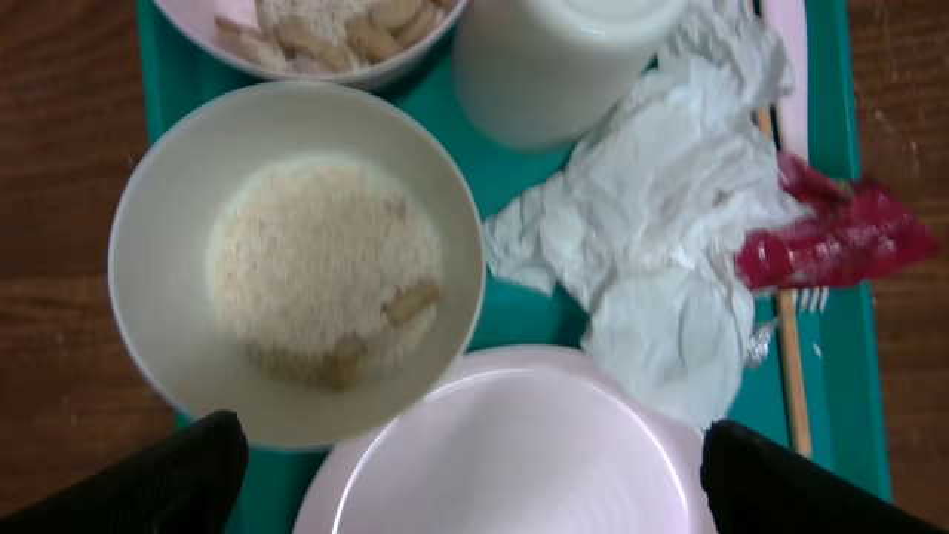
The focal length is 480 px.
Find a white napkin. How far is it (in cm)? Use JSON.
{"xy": [627, 230], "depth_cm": 18.7}
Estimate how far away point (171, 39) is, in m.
0.19
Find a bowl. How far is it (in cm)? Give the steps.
Pixel: (278, 120)
Endpoints: (128, 346), (464, 178)
Apparent size = √((464 - 128)² + (346 - 178)²) = 376 px
Physical size ≈ 11.9 cm
Distance = focal length · physical size / apparent size = 480 · 11.9 / 376 = 15.2 cm
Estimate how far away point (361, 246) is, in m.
0.19
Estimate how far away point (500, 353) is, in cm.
19.8
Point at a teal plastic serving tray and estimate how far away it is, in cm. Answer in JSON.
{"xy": [525, 318], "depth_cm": 21.4}
